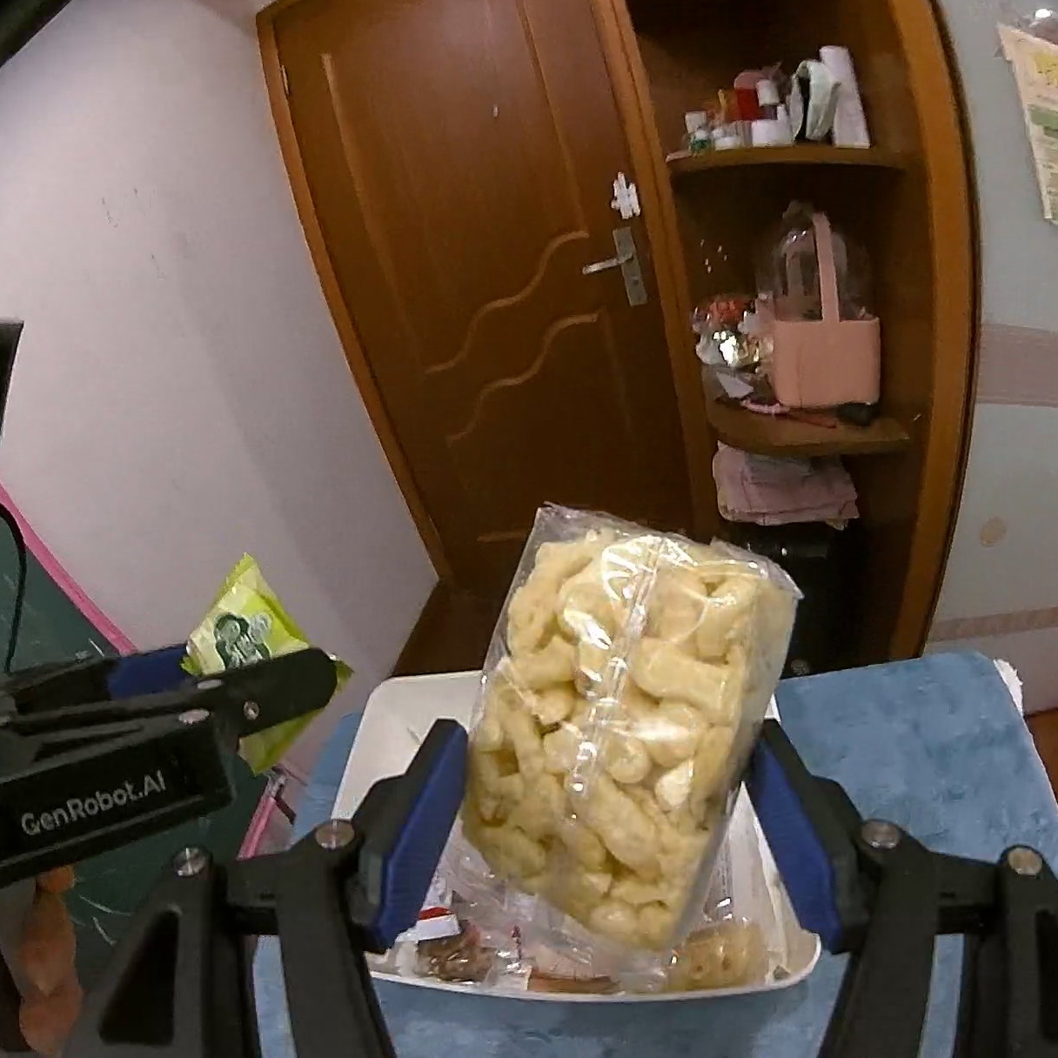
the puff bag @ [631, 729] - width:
0.060 m.
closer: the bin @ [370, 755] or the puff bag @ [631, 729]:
The puff bag.
